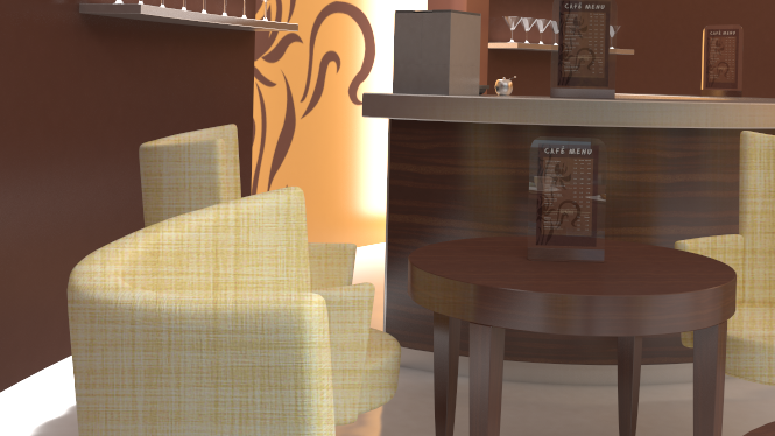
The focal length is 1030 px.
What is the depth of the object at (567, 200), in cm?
282.0
